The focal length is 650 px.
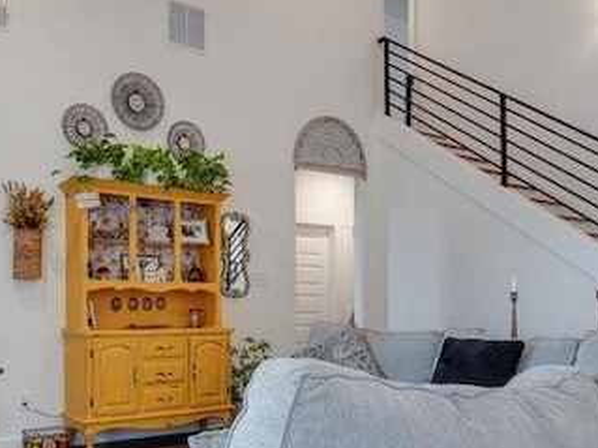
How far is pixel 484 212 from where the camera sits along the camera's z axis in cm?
555

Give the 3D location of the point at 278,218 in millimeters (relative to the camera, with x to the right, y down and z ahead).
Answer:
(-177, -36, 5768)

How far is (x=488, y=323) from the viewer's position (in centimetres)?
551

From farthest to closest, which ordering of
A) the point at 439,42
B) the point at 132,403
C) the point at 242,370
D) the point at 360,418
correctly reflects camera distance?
the point at 439,42, the point at 242,370, the point at 132,403, the point at 360,418

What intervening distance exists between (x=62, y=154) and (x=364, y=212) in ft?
9.50

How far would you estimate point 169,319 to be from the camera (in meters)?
5.07

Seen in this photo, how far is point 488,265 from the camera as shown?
548cm

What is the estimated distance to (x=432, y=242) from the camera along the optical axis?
19.7 feet

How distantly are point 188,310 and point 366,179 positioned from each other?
2297 millimetres

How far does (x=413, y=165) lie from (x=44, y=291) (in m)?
3.44

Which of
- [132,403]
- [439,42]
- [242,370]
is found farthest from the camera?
[439,42]

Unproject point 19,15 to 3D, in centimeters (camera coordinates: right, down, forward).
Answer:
(-191, -141, 469)

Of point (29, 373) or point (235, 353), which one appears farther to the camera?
point (235, 353)

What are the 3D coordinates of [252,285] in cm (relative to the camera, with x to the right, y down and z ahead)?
(-40, 54, 555)

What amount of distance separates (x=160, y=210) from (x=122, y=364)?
1.25 meters

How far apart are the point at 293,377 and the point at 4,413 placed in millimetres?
4046

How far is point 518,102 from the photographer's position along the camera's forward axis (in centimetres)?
582

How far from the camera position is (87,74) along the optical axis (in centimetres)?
495

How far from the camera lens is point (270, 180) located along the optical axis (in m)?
5.78

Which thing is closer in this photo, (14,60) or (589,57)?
(14,60)

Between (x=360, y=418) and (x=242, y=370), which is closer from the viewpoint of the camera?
(x=360, y=418)

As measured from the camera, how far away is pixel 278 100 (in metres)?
5.93

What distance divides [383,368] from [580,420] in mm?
3299
